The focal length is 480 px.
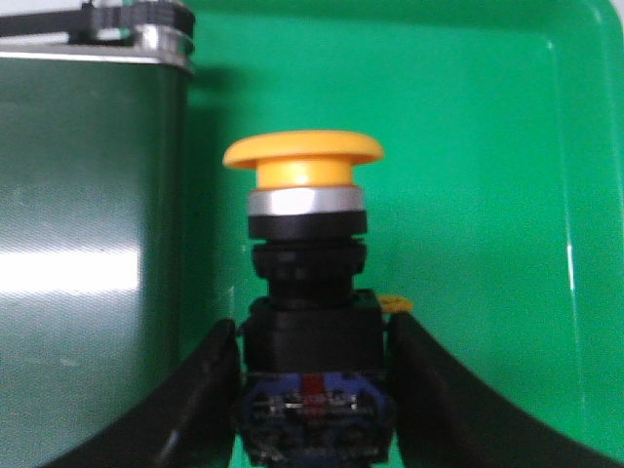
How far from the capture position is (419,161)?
268mm

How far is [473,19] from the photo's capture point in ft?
0.909

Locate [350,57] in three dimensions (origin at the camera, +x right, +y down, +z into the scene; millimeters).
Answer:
(24, -94, 273)

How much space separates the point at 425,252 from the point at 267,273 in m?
0.171

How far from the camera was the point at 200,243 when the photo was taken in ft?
0.786

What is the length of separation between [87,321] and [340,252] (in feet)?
0.374

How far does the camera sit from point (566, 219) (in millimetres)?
273

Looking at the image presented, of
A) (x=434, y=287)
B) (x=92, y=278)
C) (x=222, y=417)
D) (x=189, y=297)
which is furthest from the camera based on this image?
(x=434, y=287)

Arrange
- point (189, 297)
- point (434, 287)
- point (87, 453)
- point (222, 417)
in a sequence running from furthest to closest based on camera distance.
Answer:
point (434, 287) → point (189, 297) → point (222, 417) → point (87, 453)

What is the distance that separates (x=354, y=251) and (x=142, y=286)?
0.337 ft

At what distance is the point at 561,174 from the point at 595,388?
0.117 metres

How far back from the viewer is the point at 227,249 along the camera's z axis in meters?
0.241

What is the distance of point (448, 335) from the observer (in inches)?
9.94

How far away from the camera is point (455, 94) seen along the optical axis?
0.277 meters

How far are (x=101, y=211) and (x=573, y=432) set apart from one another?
0.846ft

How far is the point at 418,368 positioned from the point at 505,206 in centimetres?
20.5

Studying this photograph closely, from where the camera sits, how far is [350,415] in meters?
0.098

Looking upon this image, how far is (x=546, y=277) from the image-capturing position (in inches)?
10.48

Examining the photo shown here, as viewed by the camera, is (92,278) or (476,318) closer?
(92,278)

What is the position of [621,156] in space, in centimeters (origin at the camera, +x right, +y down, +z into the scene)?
(15.9, -3.4, 24.6)

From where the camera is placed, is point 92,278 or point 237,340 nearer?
point 237,340

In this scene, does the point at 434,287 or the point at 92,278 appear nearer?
the point at 92,278

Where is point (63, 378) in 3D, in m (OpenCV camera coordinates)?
(-0.085, 0.054, 0.168)
